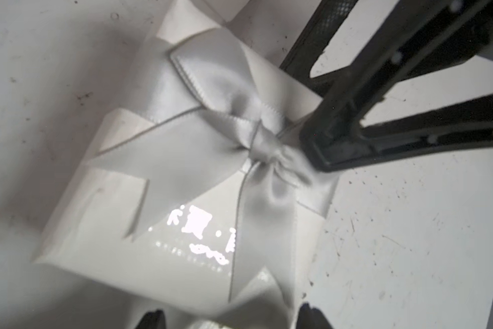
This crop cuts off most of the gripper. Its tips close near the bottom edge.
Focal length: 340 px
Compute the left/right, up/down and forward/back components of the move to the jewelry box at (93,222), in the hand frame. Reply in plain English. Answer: 3.2 cm to the left, 3.5 cm up and 0.2 cm back in the hand's frame.
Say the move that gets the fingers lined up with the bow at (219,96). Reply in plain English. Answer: It needs 0.3 cm to the left and 5.5 cm up.
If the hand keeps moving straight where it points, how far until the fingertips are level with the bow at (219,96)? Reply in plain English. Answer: 2.3 cm more.
